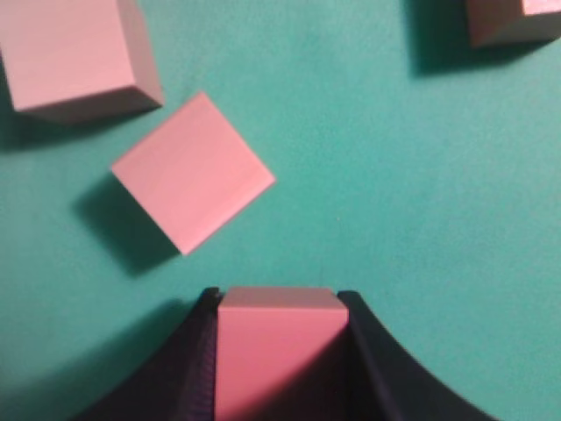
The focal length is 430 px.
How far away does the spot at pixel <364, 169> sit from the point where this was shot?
140 millimetres

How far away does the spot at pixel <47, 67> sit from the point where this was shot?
107 millimetres

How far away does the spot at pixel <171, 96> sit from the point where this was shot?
137 millimetres

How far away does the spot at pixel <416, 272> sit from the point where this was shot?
141 millimetres

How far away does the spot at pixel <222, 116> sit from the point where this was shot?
109 millimetres

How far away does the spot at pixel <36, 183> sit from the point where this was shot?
136 millimetres

